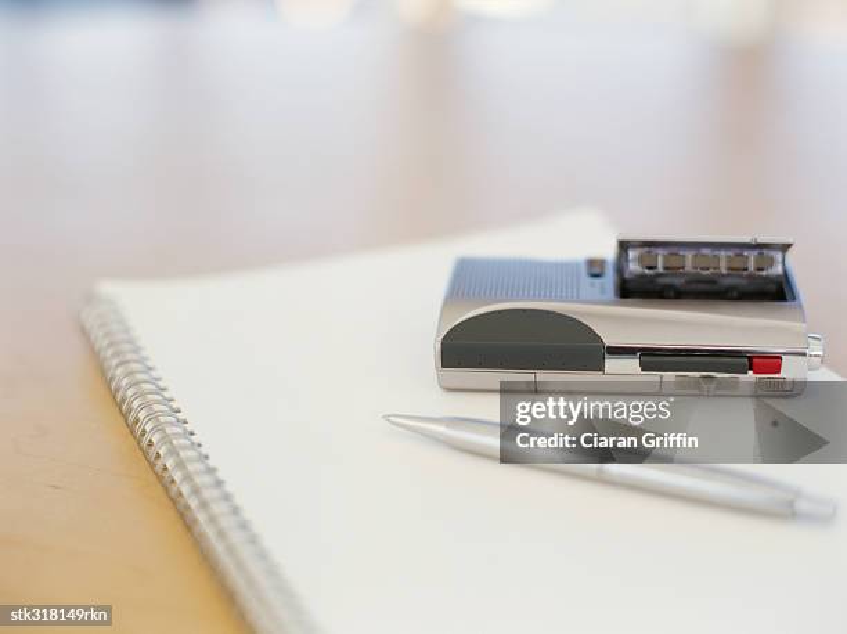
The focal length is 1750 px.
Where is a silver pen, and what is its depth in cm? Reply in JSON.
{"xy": [637, 472], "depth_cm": 49.9}
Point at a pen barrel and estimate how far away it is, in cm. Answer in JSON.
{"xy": [703, 486], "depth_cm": 49.1}
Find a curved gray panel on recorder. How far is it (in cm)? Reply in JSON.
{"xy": [522, 342], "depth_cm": 54.3}
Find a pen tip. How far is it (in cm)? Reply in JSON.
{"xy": [415, 422], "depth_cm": 53.3}
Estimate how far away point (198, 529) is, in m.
0.483
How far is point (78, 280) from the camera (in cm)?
68.1
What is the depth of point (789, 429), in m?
0.529
